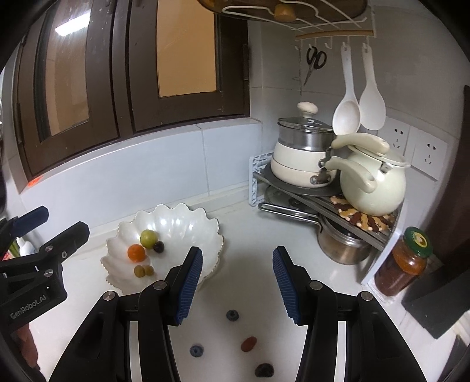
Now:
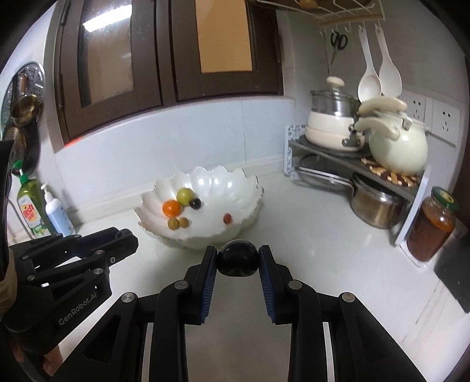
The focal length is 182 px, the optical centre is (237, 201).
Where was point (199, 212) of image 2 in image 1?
[162, 256]
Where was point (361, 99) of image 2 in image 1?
[335, 130]
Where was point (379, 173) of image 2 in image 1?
[348, 218]
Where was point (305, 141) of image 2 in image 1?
[270, 175]
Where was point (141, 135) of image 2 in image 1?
[98, 174]
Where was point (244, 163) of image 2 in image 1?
[207, 196]
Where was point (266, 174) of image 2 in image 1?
[231, 204]
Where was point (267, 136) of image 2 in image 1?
[231, 166]
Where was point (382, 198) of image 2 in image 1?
[349, 242]
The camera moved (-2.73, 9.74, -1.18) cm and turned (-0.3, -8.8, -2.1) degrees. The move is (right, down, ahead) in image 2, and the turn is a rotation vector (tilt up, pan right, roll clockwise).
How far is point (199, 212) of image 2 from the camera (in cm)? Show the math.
Match in image 1: (162, 256)
Lens distortion: too large to triangulate
Estimated depth ≈ 43.5 cm
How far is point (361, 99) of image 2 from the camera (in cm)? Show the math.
Match in image 1: (335, 130)
Lens distortion: too large to triangulate
Estimated depth ≈ 30.8 cm
